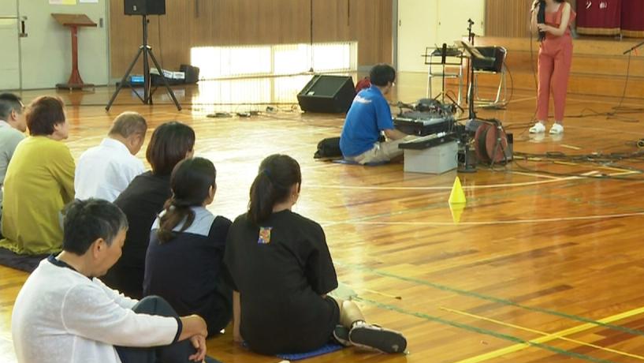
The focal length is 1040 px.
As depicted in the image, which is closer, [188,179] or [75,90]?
[188,179]

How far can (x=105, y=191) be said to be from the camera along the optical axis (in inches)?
194

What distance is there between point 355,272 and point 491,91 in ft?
35.3

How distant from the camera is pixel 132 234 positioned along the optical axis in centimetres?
449

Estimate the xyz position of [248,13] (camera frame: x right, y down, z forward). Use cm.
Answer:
(-124, -284, 1767)

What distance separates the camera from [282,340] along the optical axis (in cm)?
402

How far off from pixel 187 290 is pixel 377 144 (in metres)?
4.69

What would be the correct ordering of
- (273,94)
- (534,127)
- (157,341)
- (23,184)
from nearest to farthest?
(157,341)
(23,184)
(534,127)
(273,94)

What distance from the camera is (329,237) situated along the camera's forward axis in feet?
20.0

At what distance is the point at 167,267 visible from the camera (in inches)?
161

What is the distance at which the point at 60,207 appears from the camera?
551 cm

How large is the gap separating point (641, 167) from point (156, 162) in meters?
5.35

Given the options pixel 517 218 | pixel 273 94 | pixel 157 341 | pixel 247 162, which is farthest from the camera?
pixel 273 94

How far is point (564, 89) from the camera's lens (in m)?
10.8

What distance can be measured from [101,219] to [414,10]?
1648cm

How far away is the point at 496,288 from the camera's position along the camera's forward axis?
503 cm

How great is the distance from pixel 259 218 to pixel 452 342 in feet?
3.20

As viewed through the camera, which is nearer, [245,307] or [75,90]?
[245,307]

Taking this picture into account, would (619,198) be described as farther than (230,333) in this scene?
Yes

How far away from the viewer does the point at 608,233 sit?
6.19m

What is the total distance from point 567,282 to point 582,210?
1.87 m

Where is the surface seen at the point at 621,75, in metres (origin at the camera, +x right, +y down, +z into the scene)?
(4.31, -1.52, 14.76)

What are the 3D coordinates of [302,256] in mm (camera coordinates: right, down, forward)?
(-72, 276, 3900)
